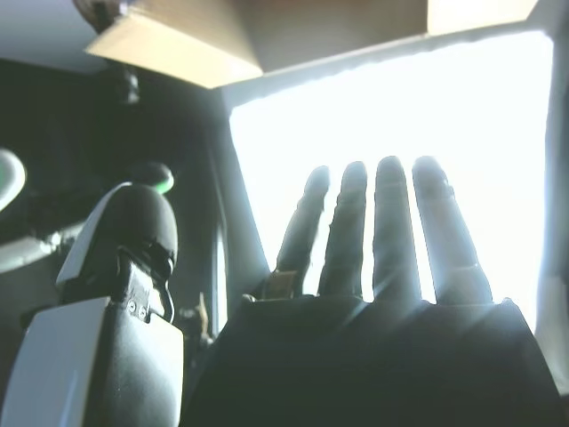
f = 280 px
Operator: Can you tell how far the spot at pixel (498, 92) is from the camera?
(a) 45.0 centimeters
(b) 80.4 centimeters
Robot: (a)
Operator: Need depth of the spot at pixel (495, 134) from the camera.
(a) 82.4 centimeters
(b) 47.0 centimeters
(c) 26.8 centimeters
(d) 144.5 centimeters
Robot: (b)
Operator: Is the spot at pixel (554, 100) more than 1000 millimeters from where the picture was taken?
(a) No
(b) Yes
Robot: (a)
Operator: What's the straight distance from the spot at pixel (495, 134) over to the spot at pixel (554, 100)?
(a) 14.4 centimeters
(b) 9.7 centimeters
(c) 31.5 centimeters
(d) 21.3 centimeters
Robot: (b)
